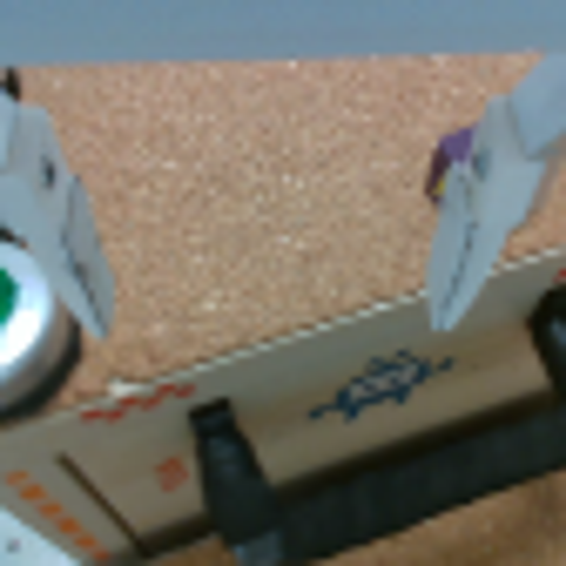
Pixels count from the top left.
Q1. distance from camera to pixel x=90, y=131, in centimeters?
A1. 35.7 cm

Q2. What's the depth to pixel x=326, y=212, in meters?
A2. 0.331 m

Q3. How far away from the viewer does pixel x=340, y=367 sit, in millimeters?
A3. 358 mm

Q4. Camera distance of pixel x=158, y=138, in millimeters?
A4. 355 mm

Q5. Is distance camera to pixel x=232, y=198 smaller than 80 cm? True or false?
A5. True

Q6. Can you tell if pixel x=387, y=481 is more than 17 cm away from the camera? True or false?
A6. True

